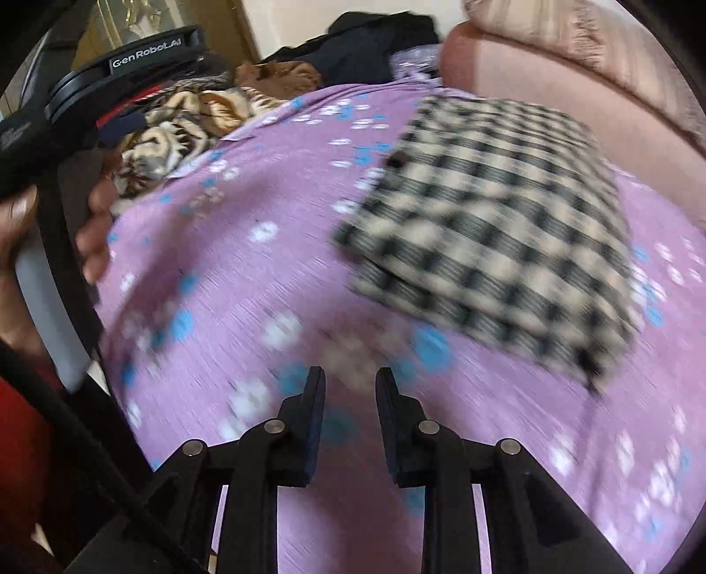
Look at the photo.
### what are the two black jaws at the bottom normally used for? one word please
gripping

### Would the purple flowered blanket located at x=274, y=274 be farther from the viewpoint than the spot at x=518, y=180? Write 1 for yes and 0 for no.
1

### Camera-to-black-and-beige checked garment located at x=490, y=234 range? (Unit: meters)
0.122

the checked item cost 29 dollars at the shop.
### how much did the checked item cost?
29 dollars

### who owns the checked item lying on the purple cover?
i can't tell who owns it from the photo.

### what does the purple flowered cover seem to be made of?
some kind of fabric

